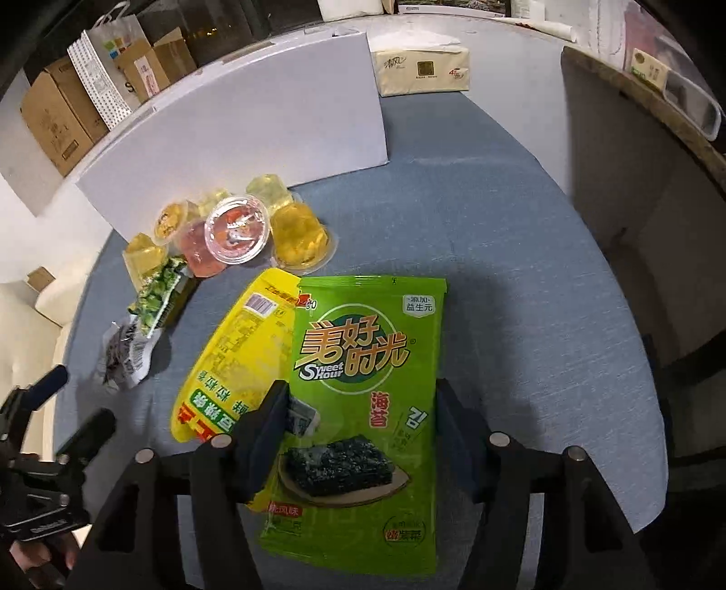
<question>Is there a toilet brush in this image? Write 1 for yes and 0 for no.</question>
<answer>0</answer>
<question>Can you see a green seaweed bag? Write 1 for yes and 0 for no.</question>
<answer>1</answer>
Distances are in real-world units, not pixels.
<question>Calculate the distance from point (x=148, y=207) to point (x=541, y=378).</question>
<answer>Approx. 0.329 m.</answer>
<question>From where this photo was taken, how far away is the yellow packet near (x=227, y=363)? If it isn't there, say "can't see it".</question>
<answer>Approx. 0.130 m.</answer>
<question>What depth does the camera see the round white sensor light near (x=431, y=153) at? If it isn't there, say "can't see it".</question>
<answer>can't see it</answer>
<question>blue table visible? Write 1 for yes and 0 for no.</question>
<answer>1</answer>
